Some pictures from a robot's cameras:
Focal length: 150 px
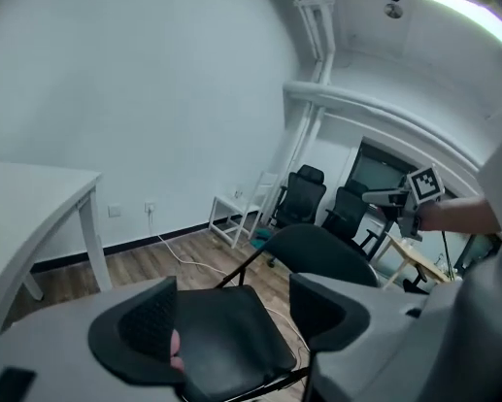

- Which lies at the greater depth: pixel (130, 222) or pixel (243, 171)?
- pixel (243, 171)
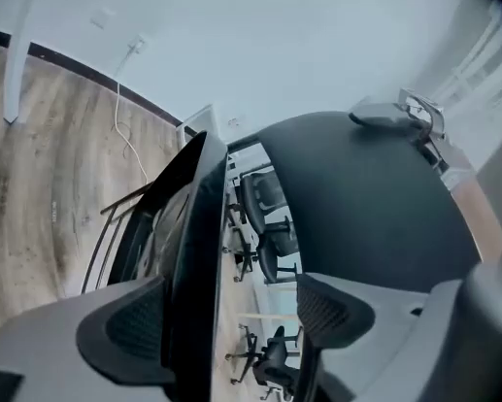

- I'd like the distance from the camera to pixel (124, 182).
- approximately 0.65 metres
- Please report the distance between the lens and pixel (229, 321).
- approximately 1.24 metres
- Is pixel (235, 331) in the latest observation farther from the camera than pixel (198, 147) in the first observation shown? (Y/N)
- Y
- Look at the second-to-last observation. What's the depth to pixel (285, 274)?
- approximately 1.39 metres
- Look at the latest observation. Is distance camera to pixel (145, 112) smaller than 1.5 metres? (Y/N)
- Y
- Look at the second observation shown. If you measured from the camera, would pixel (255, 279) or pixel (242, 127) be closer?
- pixel (242, 127)
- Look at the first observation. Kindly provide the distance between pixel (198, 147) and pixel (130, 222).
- approximately 0.78 metres
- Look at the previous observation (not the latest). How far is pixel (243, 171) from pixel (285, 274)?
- approximately 1.28 metres
